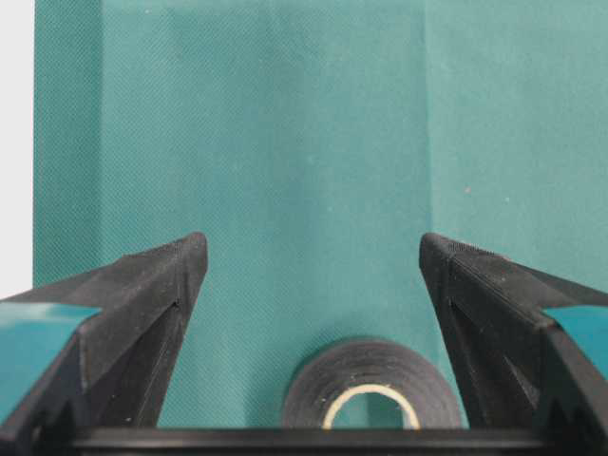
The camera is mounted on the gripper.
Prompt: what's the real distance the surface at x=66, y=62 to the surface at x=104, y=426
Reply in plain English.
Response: That's roughly 18.1 cm.

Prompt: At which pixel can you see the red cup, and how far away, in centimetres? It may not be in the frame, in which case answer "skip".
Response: skip

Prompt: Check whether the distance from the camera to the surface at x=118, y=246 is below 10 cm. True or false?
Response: False

